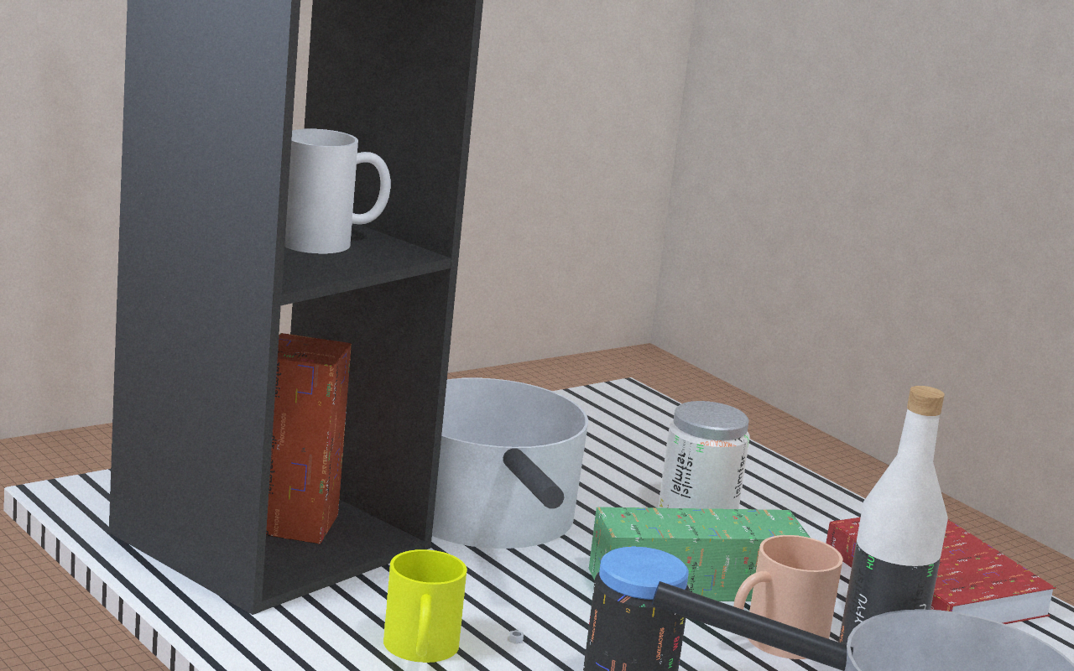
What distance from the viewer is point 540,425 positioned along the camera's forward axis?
2.106 metres

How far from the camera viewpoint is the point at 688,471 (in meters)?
2.021

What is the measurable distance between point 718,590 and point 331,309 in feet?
1.616

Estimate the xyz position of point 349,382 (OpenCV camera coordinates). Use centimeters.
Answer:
(-19.6, 4.9, 196.8)

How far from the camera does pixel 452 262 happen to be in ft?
6.039

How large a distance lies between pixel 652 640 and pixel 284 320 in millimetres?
3219

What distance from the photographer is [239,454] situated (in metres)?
1.740

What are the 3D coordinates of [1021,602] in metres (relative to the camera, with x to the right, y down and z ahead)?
(0.494, 0.273, 1.924)

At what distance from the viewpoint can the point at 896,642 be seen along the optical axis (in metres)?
1.669

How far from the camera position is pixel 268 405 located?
1.704 meters

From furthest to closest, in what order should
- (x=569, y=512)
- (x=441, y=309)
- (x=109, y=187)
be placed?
(x=109, y=187), (x=569, y=512), (x=441, y=309)

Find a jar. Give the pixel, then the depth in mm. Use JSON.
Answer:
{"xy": [705, 457], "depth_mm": 2010}

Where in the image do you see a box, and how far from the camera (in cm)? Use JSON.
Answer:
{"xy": [307, 437], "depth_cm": 187.0}

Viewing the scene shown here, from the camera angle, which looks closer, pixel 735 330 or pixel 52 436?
pixel 52 436

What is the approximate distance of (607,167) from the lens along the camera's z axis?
523.3 cm

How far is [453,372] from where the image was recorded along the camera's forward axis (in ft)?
16.858

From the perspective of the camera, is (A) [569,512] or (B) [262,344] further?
(A) [569,512]

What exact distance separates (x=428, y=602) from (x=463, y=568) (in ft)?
0.208

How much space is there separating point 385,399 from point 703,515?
346mm
